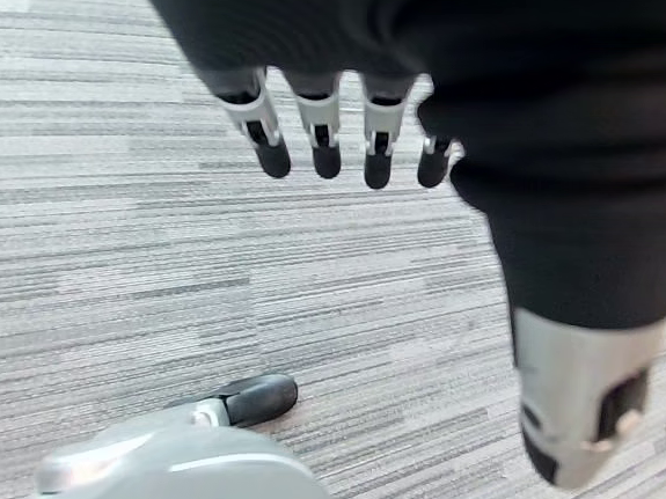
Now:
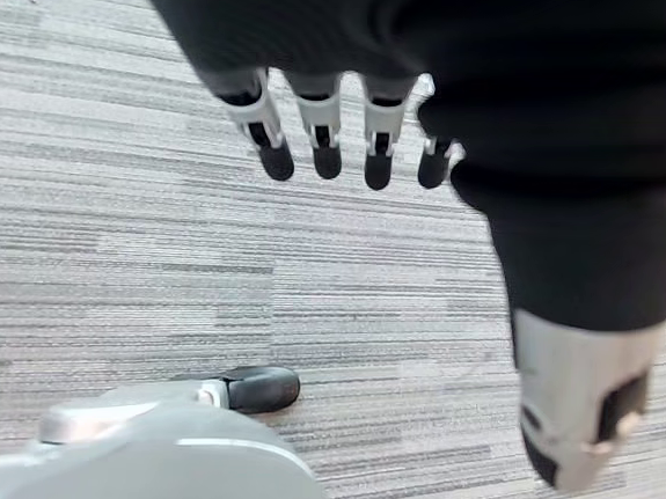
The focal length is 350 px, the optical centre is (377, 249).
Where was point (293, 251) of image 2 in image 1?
[266, 258]
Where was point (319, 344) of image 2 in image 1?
[308, 344]
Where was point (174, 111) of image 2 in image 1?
[114, 134]
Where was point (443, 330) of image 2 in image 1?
[425, 308]
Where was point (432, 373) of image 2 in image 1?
[422, 351]
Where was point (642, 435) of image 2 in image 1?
hidden
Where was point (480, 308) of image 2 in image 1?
[456, 281]
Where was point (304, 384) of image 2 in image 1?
[301, 386]
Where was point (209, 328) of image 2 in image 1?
[194, 349]
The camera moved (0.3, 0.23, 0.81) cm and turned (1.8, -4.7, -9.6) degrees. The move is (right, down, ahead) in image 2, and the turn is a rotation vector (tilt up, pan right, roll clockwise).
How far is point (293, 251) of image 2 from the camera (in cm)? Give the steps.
In image 1: (266, 258)
Lens distortion: small
Corrected for the turn = (266, 258) rotated by (-1.8, 4.7, 9.6) degrees = (296, 253)
Parallax in x = 296 - 293 = 3 px, too small to triangulate
Estimated depth ≈ 58.7 cm
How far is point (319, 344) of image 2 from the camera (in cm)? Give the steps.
In image 1: (308, 344)
Lens distortion: small
Corrected for the turn = (308, 344) rotated by (-1.8, 4.7, 9.6) degrees = (321, 344)
Parallax in x = 321 - 319 = 2 px, too small to triangulate
Estimated depth ≈ 56.6 cm
